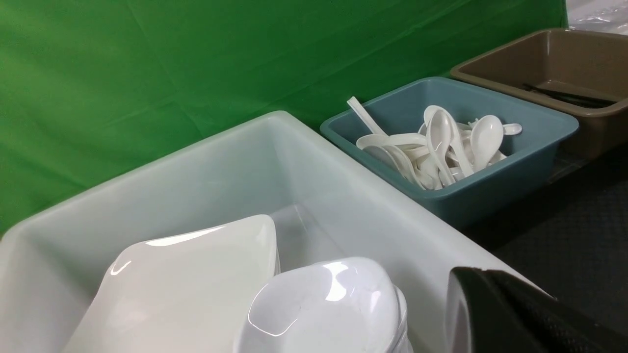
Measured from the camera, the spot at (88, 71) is 0.56 metres away.
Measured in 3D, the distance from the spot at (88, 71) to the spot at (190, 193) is 0.20 metres.
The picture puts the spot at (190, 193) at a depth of 0.63 metres.
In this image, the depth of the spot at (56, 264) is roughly 0.59 metres.
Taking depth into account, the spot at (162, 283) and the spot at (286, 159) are 0.23 metres apart.
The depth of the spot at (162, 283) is 0.57 metres.
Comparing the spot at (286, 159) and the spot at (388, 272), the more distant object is the spot at (286, 159).
